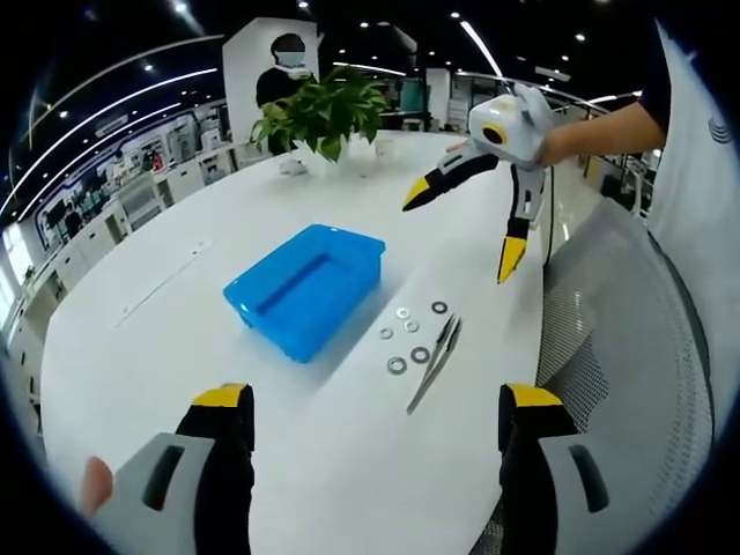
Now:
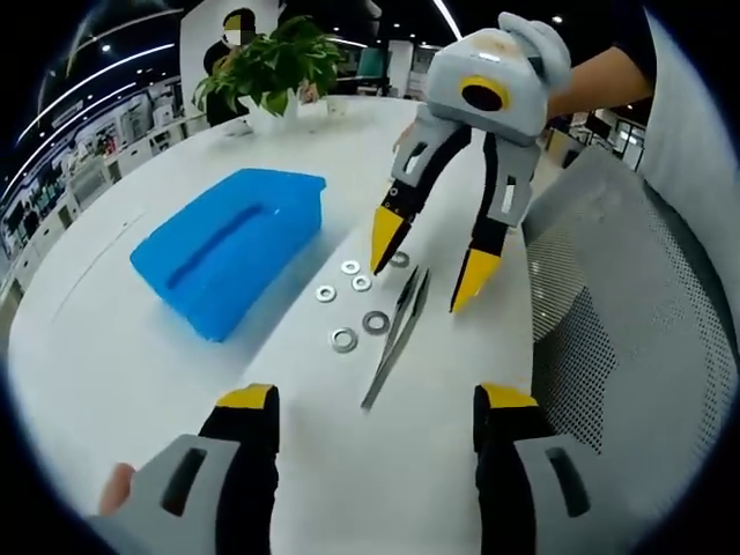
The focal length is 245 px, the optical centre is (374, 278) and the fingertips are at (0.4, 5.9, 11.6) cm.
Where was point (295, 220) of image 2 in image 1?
[360, 273]
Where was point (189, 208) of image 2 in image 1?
[273, 256]
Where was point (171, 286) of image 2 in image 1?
[260, 316]
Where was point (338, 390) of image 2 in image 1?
[391, 400]
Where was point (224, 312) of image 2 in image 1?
[309, 341]
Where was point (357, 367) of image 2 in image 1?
[405, 385]
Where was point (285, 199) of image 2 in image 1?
[351, 255]
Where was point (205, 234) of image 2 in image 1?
[285, 276]
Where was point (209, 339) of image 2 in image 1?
[296, 360]
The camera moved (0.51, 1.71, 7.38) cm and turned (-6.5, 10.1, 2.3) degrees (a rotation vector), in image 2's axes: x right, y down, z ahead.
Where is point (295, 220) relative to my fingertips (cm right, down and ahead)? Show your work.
In image 1: (360, 273)
Lens distortion: too large to triangulate
Estimated depth ~ 19.4 cm
Right of the camera ~ -6.7 cm
Down from the camera ~ -4.9 cm
From the fingertips = (right, down, depth) - fingertips = (-6.7, -4.9, 19.4) - (0.4, 5.9, 11.6) = (-7.1, -10.8, 7.8) cm
Would the fingertips close on that exact spot? no
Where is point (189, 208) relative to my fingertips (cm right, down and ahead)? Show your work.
In image 1: (273, 256)
Lens distortion: too large to triangulate
Estimated depth ~ 18.5 cm
Right of the camera ~ -18.5 cm
Down from the camera ~ -7.0 cm
From the fingertips = (right, down, depth) - fingertips = (-18.5, -7.0, 18.5) - (0.4, 5.9, 11.6) = (-18.9, -12.9, 6.9) cm
Would the fingertips close on that exact spot? no
